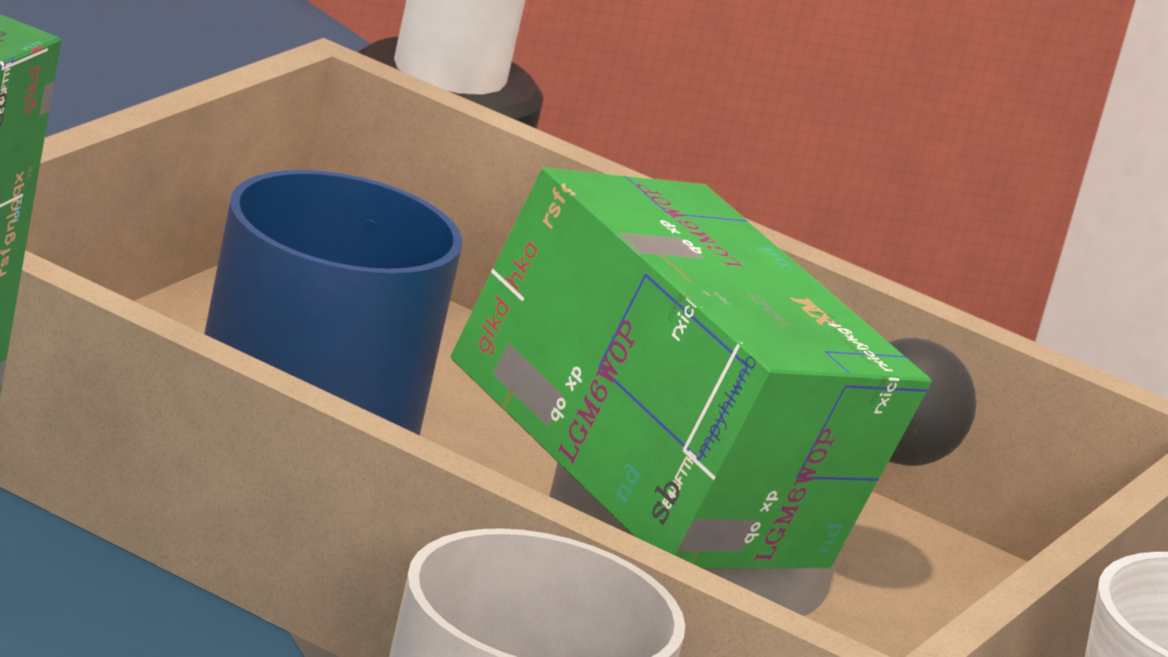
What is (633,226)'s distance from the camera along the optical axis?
46.63 inches

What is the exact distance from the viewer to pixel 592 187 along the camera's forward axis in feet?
3.935

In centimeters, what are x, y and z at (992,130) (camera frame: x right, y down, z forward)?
(38.8, -18.8, 367.3)

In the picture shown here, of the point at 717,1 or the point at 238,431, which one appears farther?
the point at 717,1

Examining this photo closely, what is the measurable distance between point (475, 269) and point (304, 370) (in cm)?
19.8

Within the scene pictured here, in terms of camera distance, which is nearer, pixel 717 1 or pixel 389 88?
pixel 389 88

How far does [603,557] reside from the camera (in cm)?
109.8

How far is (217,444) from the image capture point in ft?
3.889

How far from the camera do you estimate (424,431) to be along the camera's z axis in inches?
52.33

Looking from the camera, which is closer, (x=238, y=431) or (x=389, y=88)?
(x=238, y=431)

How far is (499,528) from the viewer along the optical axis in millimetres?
1141

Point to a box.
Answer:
(687, 371)

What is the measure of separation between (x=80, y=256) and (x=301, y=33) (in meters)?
0.348

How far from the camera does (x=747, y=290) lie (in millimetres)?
1178

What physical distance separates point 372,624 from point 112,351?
0.119 metres

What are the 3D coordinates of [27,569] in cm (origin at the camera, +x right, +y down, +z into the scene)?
(-17.1, 7.4, 119.1)

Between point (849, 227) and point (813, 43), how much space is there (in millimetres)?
196

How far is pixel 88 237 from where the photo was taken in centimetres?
132.9
